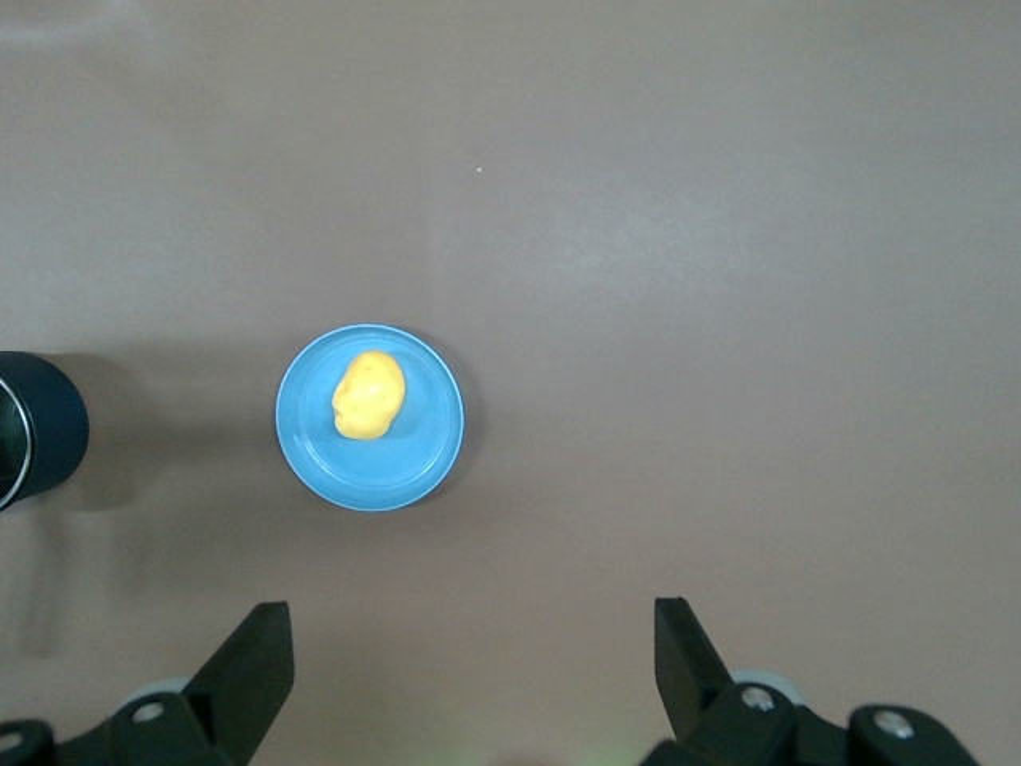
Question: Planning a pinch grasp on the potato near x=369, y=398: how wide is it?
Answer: around 6.5 centimeters

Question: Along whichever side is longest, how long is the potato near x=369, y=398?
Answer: around 9.3 centimeters

